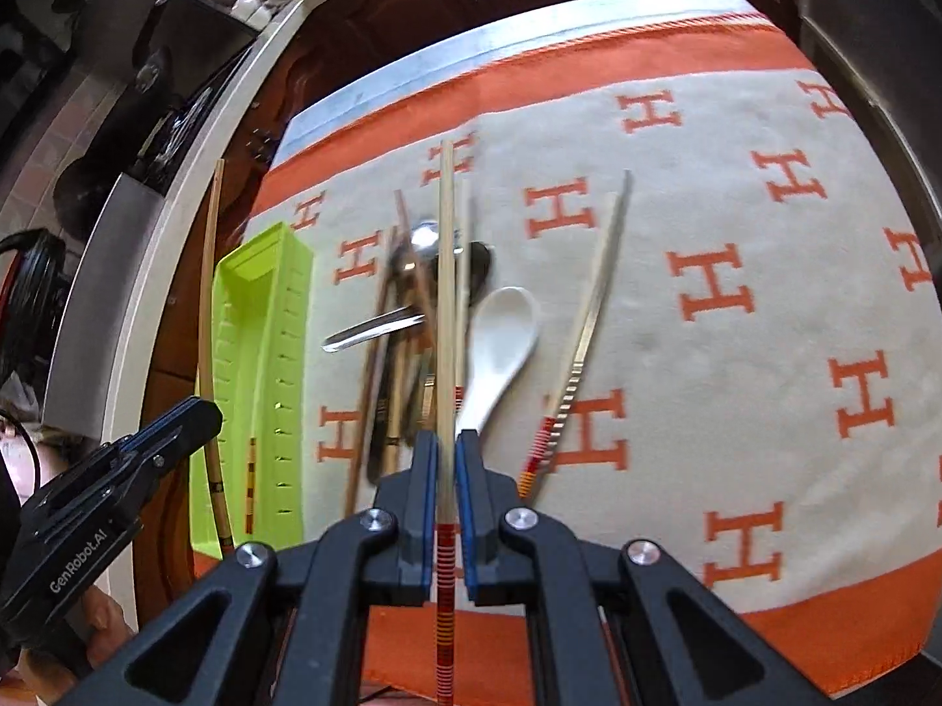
Would the white ceramic spoon at pixel column 506, row 322 turn out too wide for fingers spreading to 1.9 cm?
Yes

On the image's horizontal axis, does the white ceramic spoon at pixel column 506, row 322 fall left or right of the pale chopstick at pixel column 213, row 463?
Right

Keeping the white ceramic spoon at pixel column 506, row 322 where it is, which way must the lime-green tray at pixel column 260, row 287 be moved to reach it, right or left?
Right

Is the pale chopstick at pixel column 213, row 463 farther from the camera or closer to it than the white ceramic spoon at pixel column 506, row 322?
Closer

